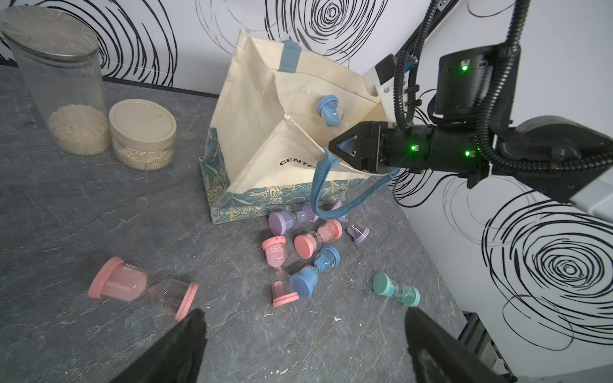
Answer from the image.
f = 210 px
1. what sideways move puts the gripper in line with the canvas bag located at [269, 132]? In metres, please. No need to be exact. Tell me briefly.
From here, 0.04 meters left.
2. Please say whether the blue strap handle located at [324, 165] lies to the right of the robot's hand.
yes
3. How far does the hand have to reach forward to get level with the blue strap handle located at [324, 165]? In metres, please. No need to be exact. Tell me briefly.
About 0.19 meters, forward only.
4. wrist cam: the canvas bag above or below the jaws' center line, how far
In metres, please. No need to be exact. Tell me briefly.
A correction of 0.04 meters up.
